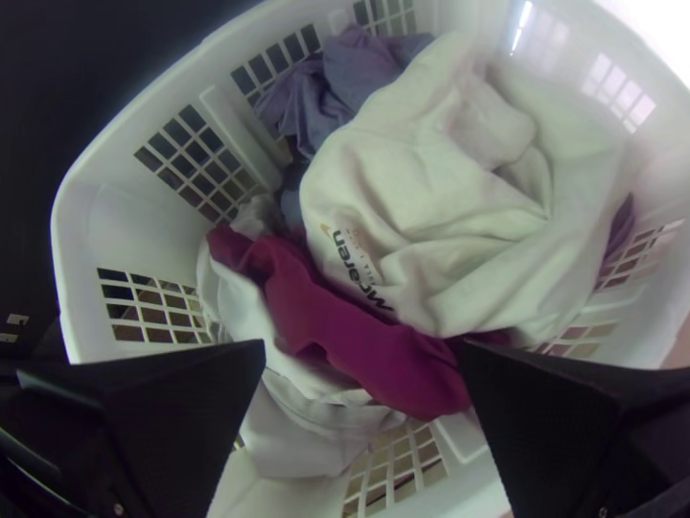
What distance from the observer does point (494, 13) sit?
11.13 inches

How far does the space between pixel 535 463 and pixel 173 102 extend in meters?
0.357

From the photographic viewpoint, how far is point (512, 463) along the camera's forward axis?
0.069 m

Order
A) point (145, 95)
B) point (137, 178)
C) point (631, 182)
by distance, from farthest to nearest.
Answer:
point (137, 178) > point (145, 95) > point (631, 182)

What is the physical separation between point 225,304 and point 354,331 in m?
0.143

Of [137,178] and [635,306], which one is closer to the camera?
[635,306]

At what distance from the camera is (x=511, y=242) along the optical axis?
215mm

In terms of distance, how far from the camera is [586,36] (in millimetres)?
209

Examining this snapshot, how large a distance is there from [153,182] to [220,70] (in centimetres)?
14.0

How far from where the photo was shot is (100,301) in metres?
0.224

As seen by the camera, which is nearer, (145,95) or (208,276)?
(145,95)

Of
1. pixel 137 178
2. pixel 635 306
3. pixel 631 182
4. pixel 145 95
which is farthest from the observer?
pixel 137 178

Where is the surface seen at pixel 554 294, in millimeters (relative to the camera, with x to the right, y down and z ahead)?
(148, 24, 200)

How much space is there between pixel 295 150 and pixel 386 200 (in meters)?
0.197

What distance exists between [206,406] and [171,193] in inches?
13.07

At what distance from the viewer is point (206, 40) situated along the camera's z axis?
9.57 inches

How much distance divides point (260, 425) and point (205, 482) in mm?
200

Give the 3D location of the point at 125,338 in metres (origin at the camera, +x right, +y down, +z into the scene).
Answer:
(-0.187, 0.065, 0.229)

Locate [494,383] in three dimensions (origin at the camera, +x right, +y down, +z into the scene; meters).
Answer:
(0.042, 0.035, 0.082)

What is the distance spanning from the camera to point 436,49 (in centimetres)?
21.0

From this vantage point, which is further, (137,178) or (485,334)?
(137,178)

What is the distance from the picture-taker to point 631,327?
0.135m

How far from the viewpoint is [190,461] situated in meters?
0.061
